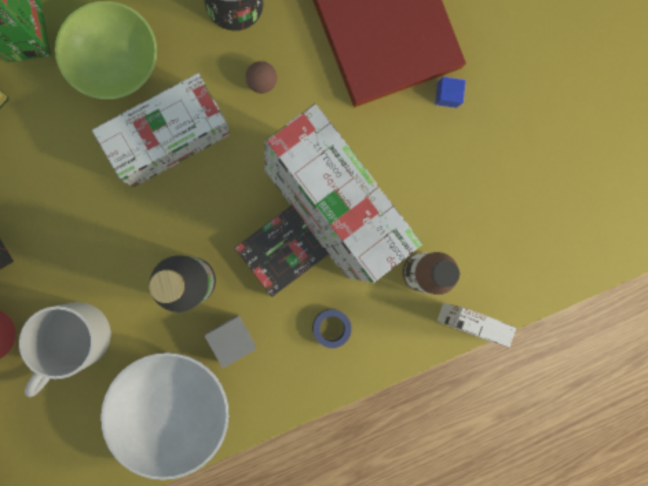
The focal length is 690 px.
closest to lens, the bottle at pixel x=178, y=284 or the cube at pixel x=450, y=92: the bottle
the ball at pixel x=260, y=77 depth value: 84.5 centimeters
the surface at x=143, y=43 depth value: 86.1 centimeters
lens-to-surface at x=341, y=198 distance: 66.9 centimeters
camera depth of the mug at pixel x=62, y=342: 85.0 centimeters
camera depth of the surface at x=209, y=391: 85.1 centimeters
